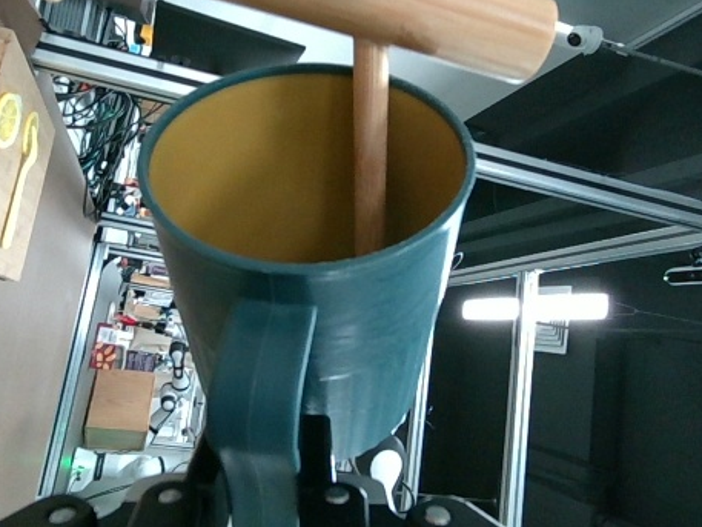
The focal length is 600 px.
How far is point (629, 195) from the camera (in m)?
1.026
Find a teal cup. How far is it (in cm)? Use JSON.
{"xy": [304, 326], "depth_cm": 11.7}
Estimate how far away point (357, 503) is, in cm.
11.5
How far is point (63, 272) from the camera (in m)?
1.439
